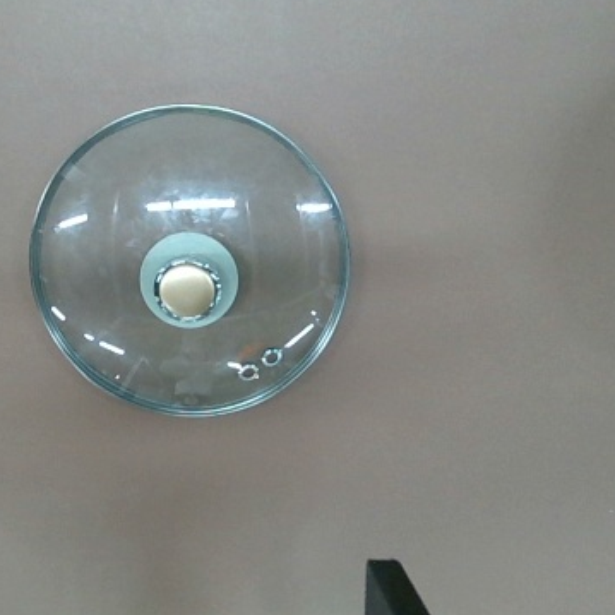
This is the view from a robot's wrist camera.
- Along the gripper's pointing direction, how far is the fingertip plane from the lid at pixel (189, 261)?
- 0.322 meters.
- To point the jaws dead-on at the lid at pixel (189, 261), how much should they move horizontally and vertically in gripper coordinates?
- Left by 0.008 meters, then up by 0.080 meters.
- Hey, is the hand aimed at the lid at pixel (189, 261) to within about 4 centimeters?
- No.
